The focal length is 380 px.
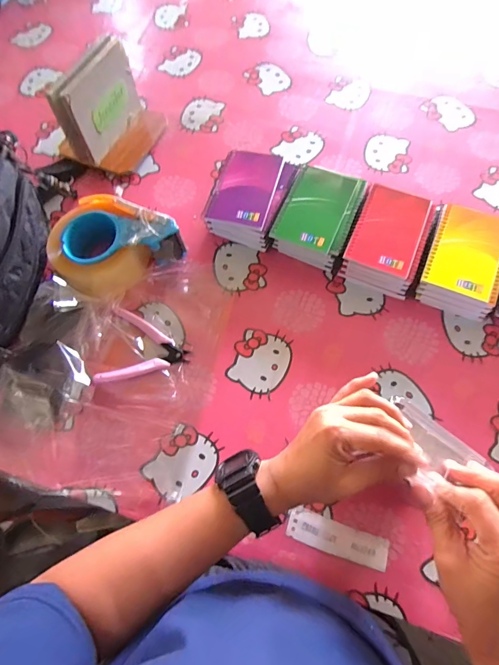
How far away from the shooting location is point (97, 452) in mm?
453

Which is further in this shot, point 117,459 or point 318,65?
point 318,65

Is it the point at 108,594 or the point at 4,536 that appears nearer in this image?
the point at 108,594

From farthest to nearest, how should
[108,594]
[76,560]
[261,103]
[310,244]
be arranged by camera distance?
[261,103] → [310,244] → [76,560] → [108,594]

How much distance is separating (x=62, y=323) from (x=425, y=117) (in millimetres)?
654

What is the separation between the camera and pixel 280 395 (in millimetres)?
472

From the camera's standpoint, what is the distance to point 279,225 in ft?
1.671

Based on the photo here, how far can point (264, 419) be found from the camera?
461mm

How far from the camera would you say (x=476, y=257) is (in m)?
0.484

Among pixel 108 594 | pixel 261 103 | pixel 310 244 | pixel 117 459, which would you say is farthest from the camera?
pixel 261 103

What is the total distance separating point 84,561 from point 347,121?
0.698 m

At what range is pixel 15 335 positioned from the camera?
48.1 cm

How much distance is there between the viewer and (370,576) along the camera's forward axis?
15.64 inches

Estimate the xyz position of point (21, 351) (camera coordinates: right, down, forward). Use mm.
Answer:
(-283, 24, 473)

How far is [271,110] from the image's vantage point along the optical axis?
25.86 inches

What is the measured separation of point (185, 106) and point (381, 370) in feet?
1.806

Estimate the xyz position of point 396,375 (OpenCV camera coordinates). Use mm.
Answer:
(184, 54, 476)

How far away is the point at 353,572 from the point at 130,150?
662 mm

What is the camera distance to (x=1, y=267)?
43.4 centimetres

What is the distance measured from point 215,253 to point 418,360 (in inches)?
12.21

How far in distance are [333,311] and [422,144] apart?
1.114 ft

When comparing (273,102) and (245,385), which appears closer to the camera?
(245,385)

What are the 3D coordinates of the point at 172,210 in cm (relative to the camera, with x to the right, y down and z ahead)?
(-11.6, -18.5, 57.9)
